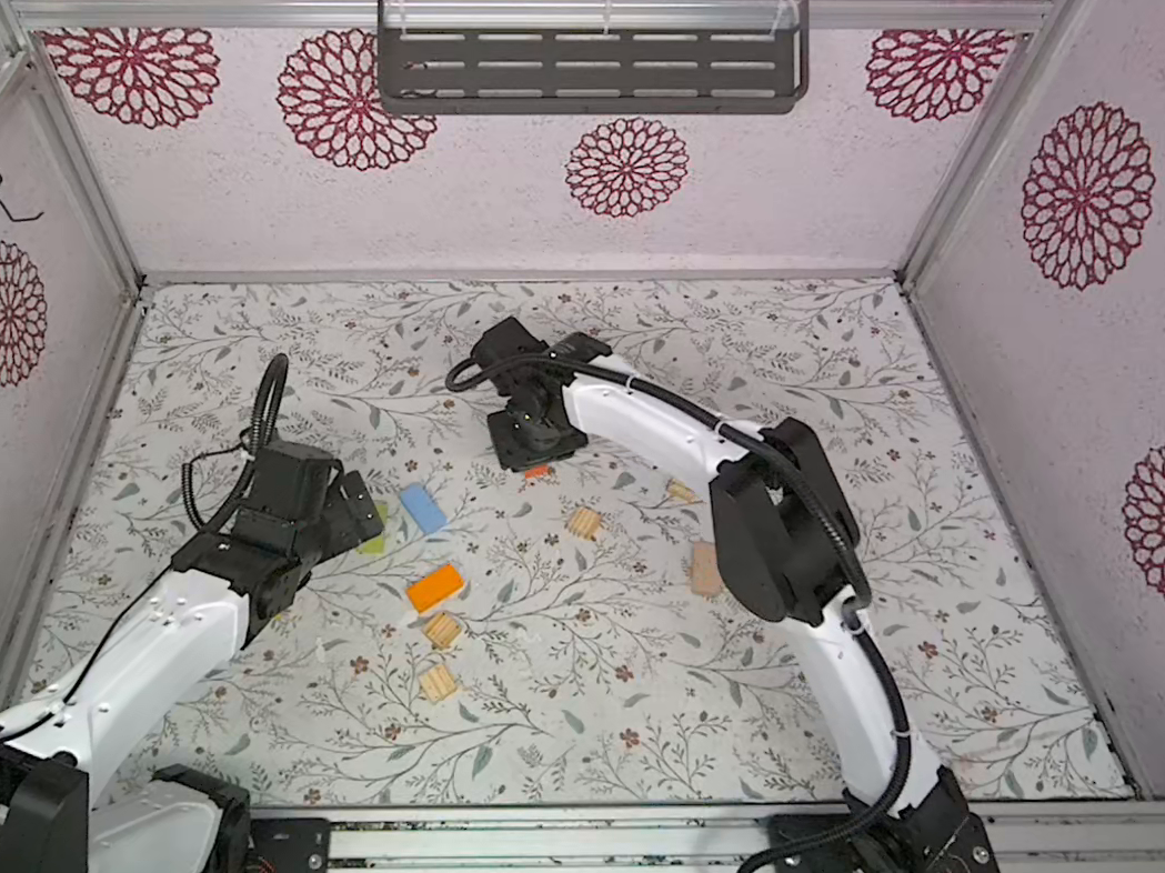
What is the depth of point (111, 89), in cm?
103.8
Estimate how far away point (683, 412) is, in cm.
65.6
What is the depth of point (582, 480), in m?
1.022
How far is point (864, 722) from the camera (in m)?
0.631
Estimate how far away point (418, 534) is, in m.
0.975
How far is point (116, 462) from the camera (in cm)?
103.8
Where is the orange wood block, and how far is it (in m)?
(425, 592), 0.926 m
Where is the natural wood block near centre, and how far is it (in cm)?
(442, 630), 88.4 cm
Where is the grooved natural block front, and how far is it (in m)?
(438, 682), 0.851 m
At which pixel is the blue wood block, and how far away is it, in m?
(427, 511), 0.983 m
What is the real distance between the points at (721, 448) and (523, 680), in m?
0.391
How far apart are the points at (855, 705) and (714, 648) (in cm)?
26.8
